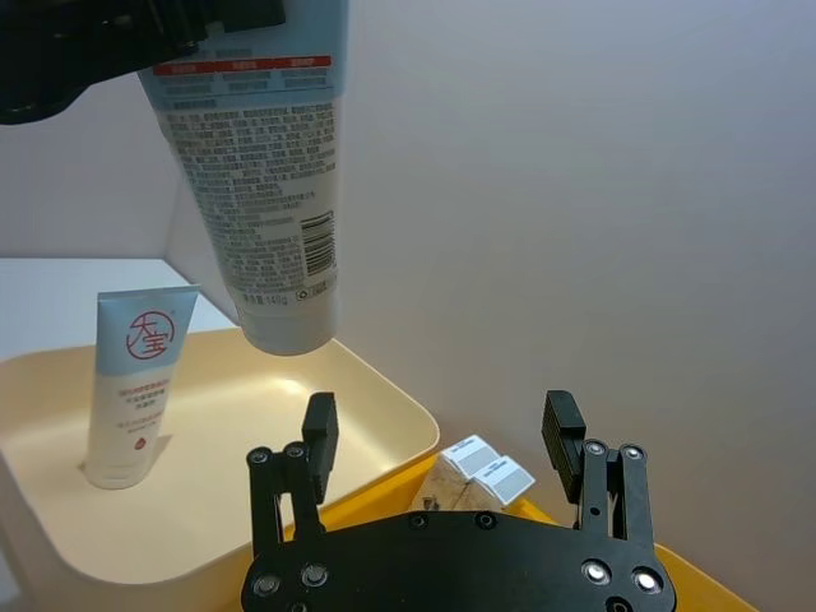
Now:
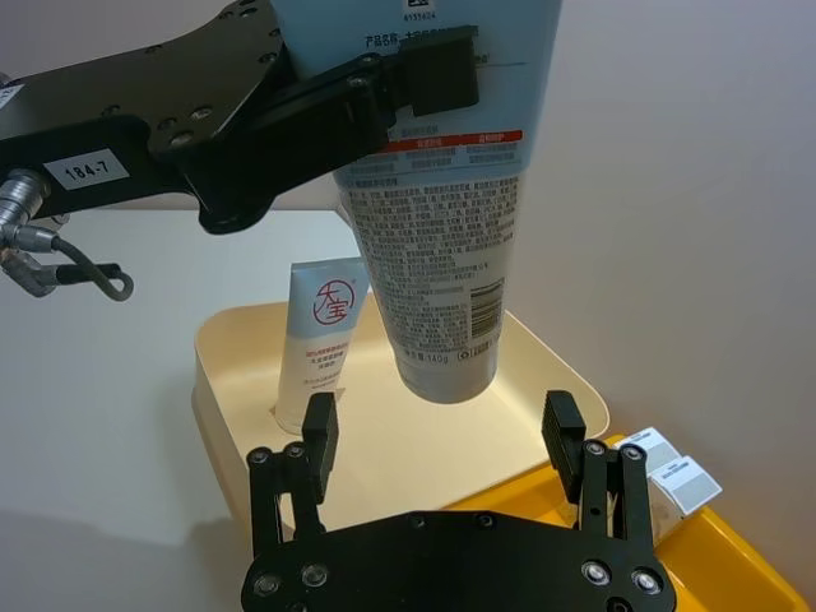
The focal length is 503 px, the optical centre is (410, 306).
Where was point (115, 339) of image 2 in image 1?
out of view
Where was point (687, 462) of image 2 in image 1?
[506, 460]
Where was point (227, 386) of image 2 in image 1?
[23, 445]
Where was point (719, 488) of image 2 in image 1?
[532, 480]
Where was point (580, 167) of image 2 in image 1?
[396, 205]
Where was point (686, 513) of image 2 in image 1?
[505, 503]
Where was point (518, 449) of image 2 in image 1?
[358, 475]
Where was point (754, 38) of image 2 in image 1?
[517, 101]
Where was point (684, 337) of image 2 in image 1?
[492, 349]
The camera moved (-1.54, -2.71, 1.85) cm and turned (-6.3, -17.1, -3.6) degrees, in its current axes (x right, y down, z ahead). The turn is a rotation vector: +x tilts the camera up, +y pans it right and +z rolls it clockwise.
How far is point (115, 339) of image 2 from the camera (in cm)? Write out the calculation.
Match in image 1: out of view, so can't triangulate
Estimated depth ~ 49.3 cm
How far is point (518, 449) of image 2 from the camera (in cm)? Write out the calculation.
Match in image 1: (358, 475)
Lens distortion: small
With the camera's turn undone = (358, 475) rotated by (6.3, 17.1, 3.6) degrees = (500, 418)
Shift in y = 418 - 449 = -31 px
Pixels from centre = 418 - 306 = 112 px
Depth = (focal length * move down - pixels from centre * move ahead) / shift = (503 * (-2.71) - 112 * 1.85) / (-31) = (-1363.13 - 207.2) / (-31) = -1570.33 / (-31) = 50.7 cm
